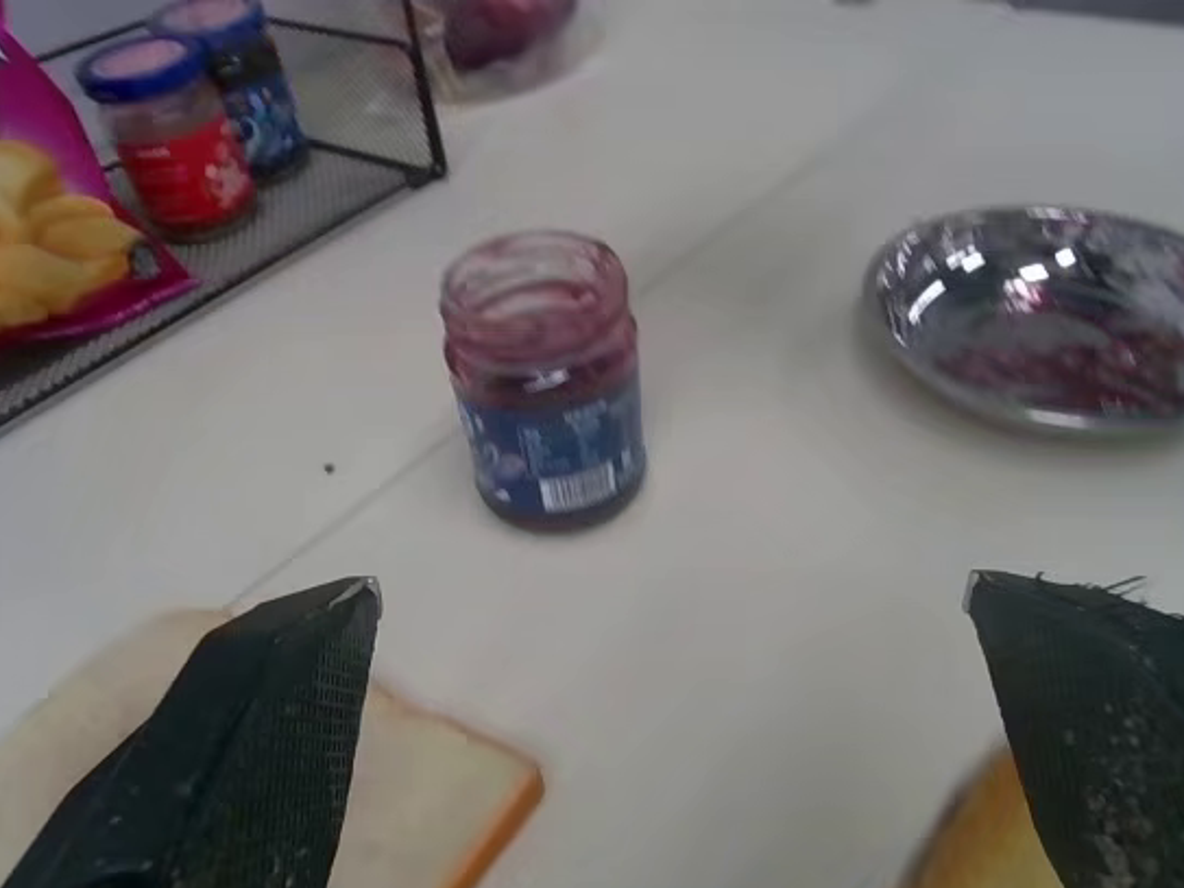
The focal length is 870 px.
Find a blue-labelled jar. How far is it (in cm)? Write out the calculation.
Position in the image: (535, 304)
Edges: (531, 234), (557, 528)
Size in pixels = sqrt((557 - 531)^2 + (528 - 234)^2) = 295 px
Actual size: about 8.9 cm
Depth = focal length * actual size / size in pixels = 870 * 8.9 / 295 = 26.2 cm
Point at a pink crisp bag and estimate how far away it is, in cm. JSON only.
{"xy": [27, 252], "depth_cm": 33.7}
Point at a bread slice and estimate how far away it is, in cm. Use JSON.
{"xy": [443, 797], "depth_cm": 21.1}
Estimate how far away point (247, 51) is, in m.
0.443
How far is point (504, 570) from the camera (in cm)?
27.7
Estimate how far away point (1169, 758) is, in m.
0.067
